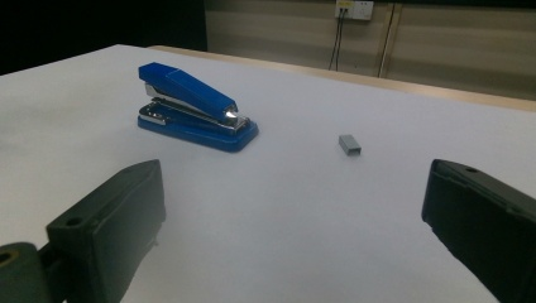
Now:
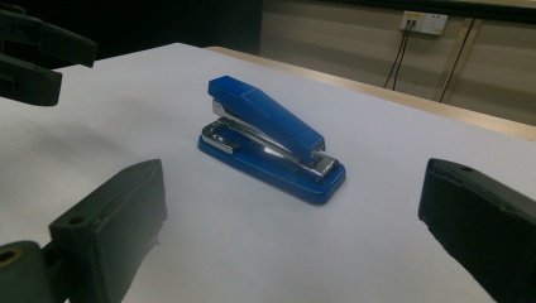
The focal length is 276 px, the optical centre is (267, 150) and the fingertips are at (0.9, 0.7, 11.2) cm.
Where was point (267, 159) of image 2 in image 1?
[193, 125]
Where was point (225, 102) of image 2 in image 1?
[155, 84]
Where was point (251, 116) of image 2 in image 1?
[176, 91]
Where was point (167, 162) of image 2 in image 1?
[110, 139]
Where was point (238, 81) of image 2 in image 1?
[163, 66]
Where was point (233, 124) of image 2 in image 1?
[164, 102]
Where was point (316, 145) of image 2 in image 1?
[228, 107]
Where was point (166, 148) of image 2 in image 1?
[109, 130]
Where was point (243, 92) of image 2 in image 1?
[167, 73]
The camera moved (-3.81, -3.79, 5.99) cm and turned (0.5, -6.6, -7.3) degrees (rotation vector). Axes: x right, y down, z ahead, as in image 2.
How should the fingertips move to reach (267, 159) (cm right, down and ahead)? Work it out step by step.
In image 1: (193, 125)
Lens distortion: small
With the camera's turn undone = (193, 125) rotated by (-0.5, 6.6, 7.3) degrees = (230, 121)
Shift in y = 121 − 159 = -38 px
Pixels from centre = 121 − 150 = -29 px
Depth = (focal length × move down − pixels from centre × move ahead) ÷ shift = (276 × (-3.79) − (-29) × 5.99) ÷ (-38) = (-1046.04 − (-173.71)) ÷ (-38) = -872.33 ÷ (-38) = 23.0 cm
Right of the camera = (x − centre x) × depth ÷ focal length = (267 − 267) × 23.0 ÷ 276 = 0.0 cm
Down from the camera = (y − centre y) × depth ÷ focal length = (159 − 150) × 23.0 ÷ 276 = 0.8 cm
Offset = (right, down, depth) − fingertips = (0.0, 0.8, 23.0) − (0.9, 0.7, 11.2) = (-0.9, 0.1, 11.8) cm
Is that point where the fingertips would close? no
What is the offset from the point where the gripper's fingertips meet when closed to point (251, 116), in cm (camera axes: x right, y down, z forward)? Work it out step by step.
In image 1: (176, 91)
Lens distortion: small
With the camera's turn undone = (176, 91) rotated by (-0.5, 6.6, 7.3) degrees = (218, 86)
Shift in x = 218 − 251 = -33 px
Pixels from centre = 218 − 267 = -49 px
Depth = (focal length × move right − pixels from centre × move ahead) ÷ shift = (276 × (-3.81) − (-49) × 5.99) ÷ (-33) = (-1051.56 − (-293.51)) ÷ (-33) = -758.05 ÷ (-33) = 23.0 cm
Right of the camera = (x − centre x) × depth ÷ focal length = (251 − 267) × 23.0 ÷ 276 = -1.3 cm
Down from the camera = (y − centre y) × depth ÷ focal length = (116 − 150) × 23.0 ÷ 276 = -2.8 cm
Offset = (right, down, depth) − fingertips = (-1.3, -2.8, 23.0) − (0.9, 0.7, 11.2) = (-2.2, -3.5, 11.8) cm
Is that point where the fingertips would close? no
